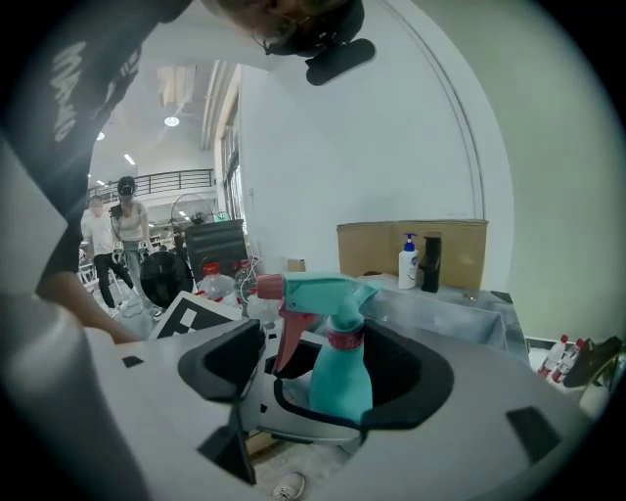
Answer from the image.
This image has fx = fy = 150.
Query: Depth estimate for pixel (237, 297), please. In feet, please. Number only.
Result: 3.6
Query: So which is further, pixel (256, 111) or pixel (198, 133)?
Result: pixel (198, 133)
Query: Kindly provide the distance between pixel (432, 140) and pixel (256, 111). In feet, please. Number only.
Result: 6.6
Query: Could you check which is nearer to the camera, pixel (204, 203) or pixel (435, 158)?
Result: pixel (435, 158)
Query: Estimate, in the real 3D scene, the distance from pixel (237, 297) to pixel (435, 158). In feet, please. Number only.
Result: 4.8
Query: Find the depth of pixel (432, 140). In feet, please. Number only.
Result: 1.2
